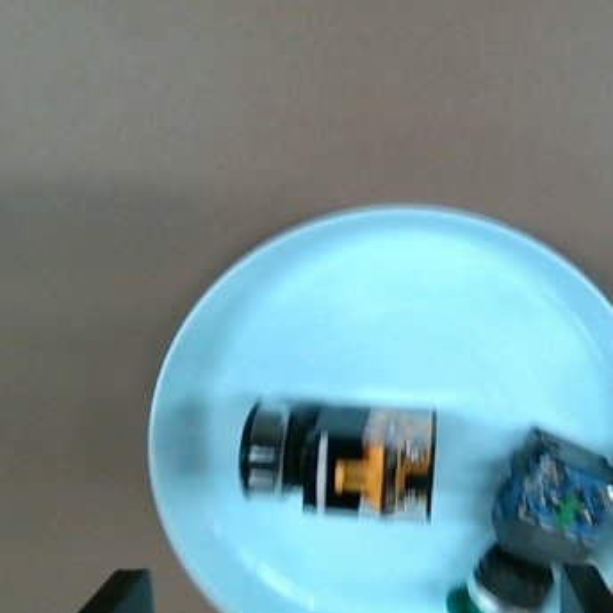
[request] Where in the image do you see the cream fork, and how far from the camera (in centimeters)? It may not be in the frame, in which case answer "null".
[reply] null
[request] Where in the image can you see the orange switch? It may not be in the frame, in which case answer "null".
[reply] (x=346, y=469)
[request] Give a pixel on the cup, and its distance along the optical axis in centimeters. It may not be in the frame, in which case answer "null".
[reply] null
